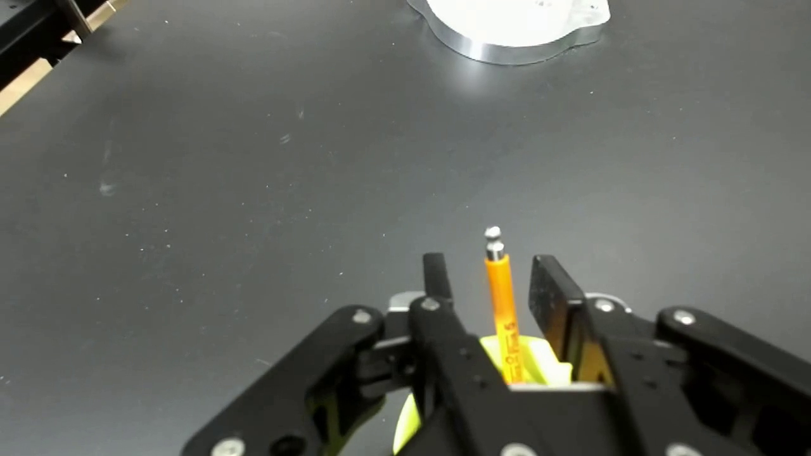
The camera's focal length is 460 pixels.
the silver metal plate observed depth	41.2 centimeters.
